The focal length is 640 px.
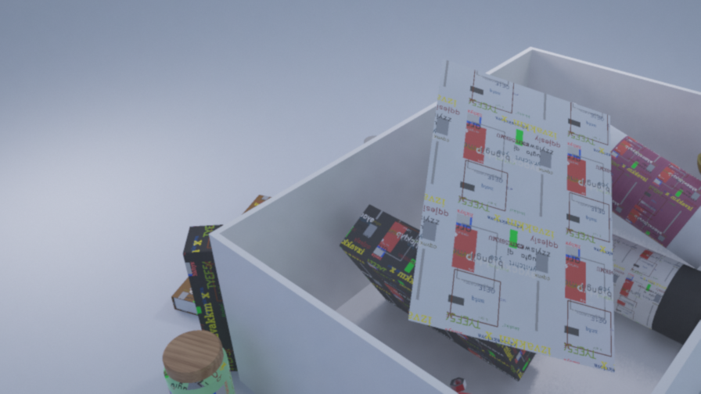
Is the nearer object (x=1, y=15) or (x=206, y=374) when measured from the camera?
(x=206, y=374)

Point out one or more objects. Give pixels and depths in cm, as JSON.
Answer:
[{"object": "jar", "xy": [197, 364], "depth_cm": 61.5}]

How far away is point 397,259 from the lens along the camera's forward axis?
2.230ft

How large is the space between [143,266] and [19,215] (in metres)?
0.277

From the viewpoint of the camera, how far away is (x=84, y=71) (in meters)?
1.511

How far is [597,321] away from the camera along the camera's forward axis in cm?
62.1

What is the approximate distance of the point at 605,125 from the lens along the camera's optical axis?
0.730 meters

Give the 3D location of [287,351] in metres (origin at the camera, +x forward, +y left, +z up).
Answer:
(0.620, 0.061, -0.150)

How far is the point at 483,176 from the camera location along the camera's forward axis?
653 millimetres

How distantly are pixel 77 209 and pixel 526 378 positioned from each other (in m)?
0.749

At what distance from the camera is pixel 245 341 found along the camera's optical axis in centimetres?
68.5

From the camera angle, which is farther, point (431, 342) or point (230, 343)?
point (431, 342)

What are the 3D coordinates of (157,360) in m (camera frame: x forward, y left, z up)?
(0.781, 0.236, -0.200)

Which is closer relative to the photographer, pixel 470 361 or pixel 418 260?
pixel 418 260

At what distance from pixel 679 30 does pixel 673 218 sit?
1042mm

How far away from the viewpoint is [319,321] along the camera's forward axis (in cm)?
54.6

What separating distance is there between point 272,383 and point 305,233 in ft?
0.548

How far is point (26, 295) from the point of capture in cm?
88.5
